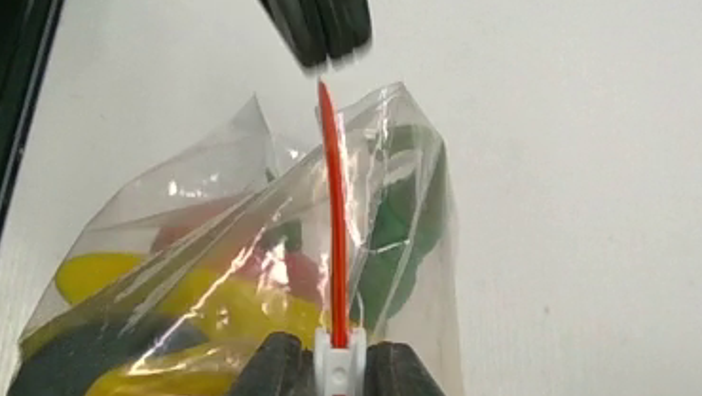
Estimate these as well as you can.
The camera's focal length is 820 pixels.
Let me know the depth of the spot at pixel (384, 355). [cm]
About 12.9 centimetres
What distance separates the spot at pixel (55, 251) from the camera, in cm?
About 42.6 centimetres
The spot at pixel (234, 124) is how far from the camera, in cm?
About 47.4 centimetres
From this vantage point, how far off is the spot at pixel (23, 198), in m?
About 0.436 metres
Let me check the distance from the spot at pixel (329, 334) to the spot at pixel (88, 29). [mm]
About 407 millimetres
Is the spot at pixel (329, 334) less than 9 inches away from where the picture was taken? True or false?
True
